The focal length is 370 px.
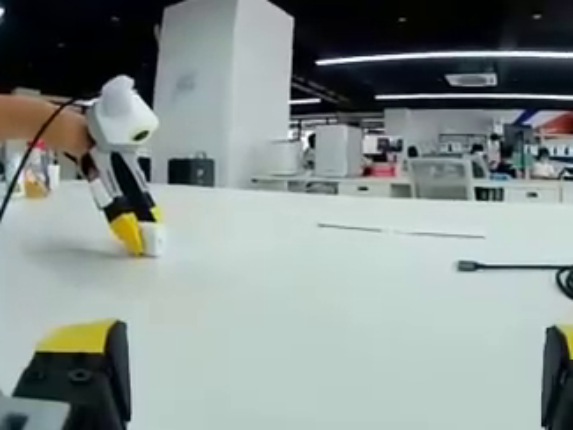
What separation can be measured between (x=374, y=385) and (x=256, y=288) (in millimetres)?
178

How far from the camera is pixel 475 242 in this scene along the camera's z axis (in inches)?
19.78

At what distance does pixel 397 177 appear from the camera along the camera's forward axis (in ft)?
9.736

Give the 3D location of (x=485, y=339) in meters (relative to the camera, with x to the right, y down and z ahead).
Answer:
(0.127, 0.086, 0.211)

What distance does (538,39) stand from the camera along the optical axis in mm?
3591

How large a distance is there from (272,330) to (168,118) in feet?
12.027

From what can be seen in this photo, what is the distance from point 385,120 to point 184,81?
3.058 meters

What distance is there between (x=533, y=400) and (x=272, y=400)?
128 millimetres

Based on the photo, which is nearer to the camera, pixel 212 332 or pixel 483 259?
pixel 212 332

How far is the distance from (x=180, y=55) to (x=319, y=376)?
3801 mm

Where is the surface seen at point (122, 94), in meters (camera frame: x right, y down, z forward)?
(-0.196, -0.133, 0.389)

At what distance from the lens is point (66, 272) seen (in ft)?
1.120

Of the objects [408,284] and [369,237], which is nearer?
[408,284]

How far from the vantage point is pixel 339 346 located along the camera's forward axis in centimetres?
22.5

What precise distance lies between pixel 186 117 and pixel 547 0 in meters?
3.961

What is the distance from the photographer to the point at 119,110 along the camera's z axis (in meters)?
0.393

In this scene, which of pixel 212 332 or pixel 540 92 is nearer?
pixel 212 332

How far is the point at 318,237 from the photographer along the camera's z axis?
582 millimetres

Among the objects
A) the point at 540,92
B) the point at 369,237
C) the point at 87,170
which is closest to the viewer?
the point at 87,170

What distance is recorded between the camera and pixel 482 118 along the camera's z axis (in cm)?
499.4

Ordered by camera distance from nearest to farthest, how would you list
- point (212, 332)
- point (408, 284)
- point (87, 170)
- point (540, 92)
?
point (212, 332), point (408, 284), point (87, 170), point (540, 92)

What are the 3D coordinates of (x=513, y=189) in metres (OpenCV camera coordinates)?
(1.539, -0.140, 2.197)

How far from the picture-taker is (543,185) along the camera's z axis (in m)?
2.148
